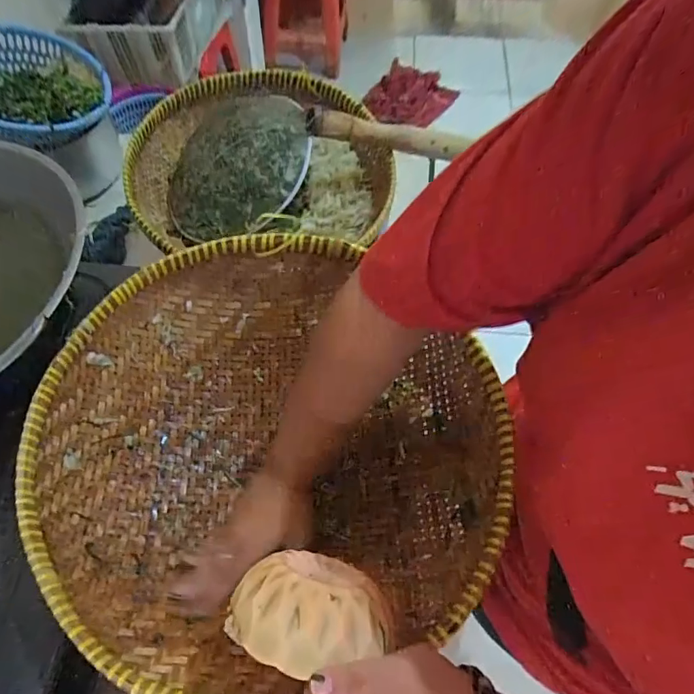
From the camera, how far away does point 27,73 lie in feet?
2.63

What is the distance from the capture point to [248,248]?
516 mm

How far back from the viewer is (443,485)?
0.47 meters

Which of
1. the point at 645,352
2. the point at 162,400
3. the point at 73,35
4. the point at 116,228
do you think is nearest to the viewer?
the point at 645,352

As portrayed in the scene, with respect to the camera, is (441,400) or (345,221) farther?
(345,221)

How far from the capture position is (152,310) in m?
0.51

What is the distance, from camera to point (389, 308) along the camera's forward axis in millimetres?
364

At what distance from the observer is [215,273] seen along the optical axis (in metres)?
0.53

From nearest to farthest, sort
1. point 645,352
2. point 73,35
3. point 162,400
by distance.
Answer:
point 645,352 → point 162,400 → point 73,35

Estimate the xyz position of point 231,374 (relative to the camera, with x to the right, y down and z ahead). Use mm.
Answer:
(-142, 35, 541)

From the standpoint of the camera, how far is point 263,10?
1.98 metres

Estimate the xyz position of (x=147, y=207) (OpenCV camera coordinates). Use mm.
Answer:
(-276, -190, 615)

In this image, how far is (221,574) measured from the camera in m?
0.41

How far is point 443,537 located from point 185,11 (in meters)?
1.37

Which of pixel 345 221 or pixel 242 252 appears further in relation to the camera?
pixel 345 221

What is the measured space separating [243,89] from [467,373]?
0.55 meters

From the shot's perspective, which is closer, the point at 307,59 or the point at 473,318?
the point at 473,318

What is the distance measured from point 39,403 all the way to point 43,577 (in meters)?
0.16

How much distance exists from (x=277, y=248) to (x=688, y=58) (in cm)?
37.0

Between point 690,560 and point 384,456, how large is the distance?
0.991 feet

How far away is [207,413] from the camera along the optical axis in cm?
52.3

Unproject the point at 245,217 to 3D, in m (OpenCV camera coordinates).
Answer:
(-0.156, -0.192, 0.692)

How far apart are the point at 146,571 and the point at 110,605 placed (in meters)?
0.04
